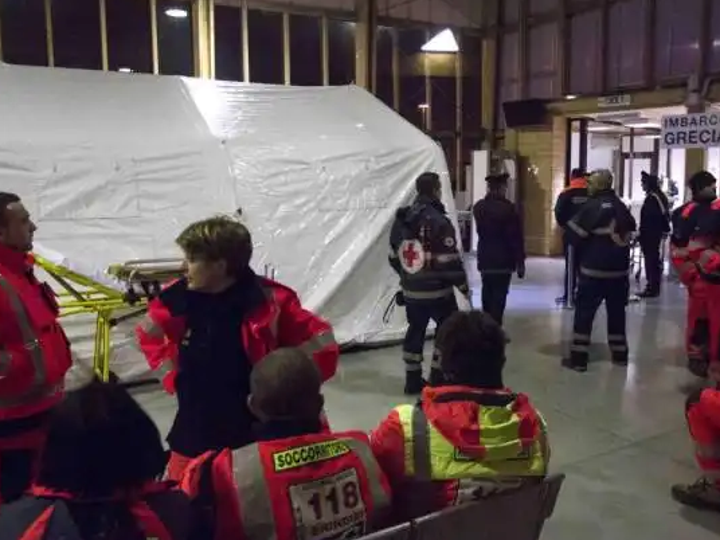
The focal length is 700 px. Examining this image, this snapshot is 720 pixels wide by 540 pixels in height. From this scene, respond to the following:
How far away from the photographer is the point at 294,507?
1.52 metres

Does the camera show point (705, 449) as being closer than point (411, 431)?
No

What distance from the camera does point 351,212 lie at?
576 cm

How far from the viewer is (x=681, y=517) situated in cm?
298

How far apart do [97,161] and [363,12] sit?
7.30 m

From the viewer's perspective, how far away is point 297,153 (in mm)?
5691

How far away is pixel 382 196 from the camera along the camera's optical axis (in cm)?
589

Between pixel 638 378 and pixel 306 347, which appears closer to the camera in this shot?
pixel 306 347

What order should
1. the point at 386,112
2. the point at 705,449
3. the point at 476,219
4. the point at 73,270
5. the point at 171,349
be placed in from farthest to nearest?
the point at 386,112 > the point at 476,219 > the point at 73,270 > the point at 705,449 > the point at 171,349

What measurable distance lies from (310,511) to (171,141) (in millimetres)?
4288

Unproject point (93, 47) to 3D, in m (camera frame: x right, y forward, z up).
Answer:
(-3.67, 9.59, 3.07)

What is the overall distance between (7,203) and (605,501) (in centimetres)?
272

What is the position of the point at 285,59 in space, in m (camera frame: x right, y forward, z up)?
(-1.17, 10.91, 3.32)

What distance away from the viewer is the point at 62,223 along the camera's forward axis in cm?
481

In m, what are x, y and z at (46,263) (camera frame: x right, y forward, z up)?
(-1.76, 3.95, 0.04)

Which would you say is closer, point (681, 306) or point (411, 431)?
point (411, 431)

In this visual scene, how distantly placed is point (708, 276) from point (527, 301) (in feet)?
11.4

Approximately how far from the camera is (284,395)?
5.14 feet

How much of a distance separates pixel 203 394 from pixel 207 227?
491mm

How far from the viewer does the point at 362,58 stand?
446 inches

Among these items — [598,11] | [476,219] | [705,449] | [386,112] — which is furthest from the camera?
[598,11]

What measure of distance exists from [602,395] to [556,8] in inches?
349

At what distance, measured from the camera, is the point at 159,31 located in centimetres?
991
